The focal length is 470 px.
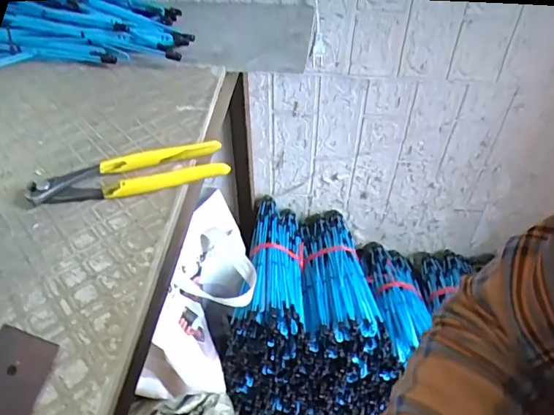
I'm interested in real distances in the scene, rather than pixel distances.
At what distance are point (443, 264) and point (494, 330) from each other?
2.298 ft

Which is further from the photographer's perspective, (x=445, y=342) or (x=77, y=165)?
(x=77, y=165)

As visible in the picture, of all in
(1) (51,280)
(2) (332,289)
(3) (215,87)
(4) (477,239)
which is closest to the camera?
(1) (51,280)

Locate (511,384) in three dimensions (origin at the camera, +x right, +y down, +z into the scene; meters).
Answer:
(0.136, 0.102, 0.269)

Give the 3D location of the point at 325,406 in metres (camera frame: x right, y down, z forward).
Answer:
(0.091, 0.372, 0.871)

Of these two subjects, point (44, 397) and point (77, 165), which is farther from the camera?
point (77, 165)

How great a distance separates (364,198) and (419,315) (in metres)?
0.247

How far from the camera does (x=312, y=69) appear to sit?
0.744 meters

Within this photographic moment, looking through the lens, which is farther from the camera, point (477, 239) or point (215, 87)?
point (477, 239)

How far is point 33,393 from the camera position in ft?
0.900

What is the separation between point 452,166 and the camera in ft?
2.782

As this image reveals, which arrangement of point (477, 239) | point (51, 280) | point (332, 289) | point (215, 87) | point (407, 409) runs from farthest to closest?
point (477, 239), point (332, 289), point (215, 87), point (51, 280), point (407, 409)

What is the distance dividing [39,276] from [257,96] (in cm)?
54.2

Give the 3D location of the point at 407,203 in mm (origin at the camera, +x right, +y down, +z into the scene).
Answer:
(260, -8, 929)

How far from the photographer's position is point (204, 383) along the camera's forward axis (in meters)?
0.783

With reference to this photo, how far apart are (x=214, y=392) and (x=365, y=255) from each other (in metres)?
0.433

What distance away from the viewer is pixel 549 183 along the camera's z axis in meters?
0.847

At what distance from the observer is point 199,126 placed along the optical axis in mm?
470

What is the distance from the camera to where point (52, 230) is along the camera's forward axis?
0.370m

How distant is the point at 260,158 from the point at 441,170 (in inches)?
13.40

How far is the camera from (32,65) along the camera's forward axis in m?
0.567

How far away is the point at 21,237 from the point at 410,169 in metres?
0.676

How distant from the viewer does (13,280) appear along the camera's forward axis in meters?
0.335
